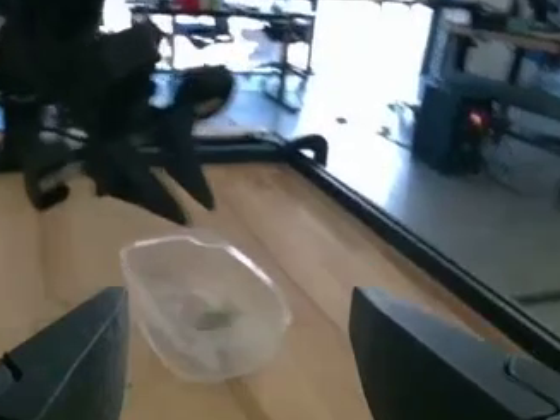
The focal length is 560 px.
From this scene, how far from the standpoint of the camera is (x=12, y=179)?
65.5 cm

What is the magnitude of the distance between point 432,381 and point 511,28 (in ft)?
13.63

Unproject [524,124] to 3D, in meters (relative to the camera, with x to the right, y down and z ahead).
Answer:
(1.562, -0.552, 3.871)

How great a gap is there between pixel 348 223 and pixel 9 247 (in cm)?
36.4

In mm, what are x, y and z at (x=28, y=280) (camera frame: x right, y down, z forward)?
(-215, 60, 452)

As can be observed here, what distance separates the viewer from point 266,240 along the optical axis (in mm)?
580

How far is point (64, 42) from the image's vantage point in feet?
1.32

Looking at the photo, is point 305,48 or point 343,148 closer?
point 343,148

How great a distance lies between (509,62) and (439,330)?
4.22 metres

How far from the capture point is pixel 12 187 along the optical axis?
0.63 meters

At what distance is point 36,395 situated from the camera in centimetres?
6.0

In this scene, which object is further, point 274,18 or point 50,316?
point 274,18

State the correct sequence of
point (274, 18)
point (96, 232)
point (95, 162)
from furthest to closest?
point (274, 18) > point (96, 232) > point (95, 162)

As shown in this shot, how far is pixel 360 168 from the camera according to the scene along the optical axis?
11.819ft

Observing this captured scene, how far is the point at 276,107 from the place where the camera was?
4.56m

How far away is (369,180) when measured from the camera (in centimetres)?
341.7

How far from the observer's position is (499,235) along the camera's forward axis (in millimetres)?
2890

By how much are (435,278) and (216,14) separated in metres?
4.29

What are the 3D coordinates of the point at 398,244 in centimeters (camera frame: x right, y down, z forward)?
(11.9, 3.6, 60.0)

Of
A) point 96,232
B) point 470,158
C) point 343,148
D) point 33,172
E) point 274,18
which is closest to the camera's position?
point 33,172

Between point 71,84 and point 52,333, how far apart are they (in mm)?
361

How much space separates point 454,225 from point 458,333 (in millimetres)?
2969

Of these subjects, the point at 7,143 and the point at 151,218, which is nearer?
the point at 151,218
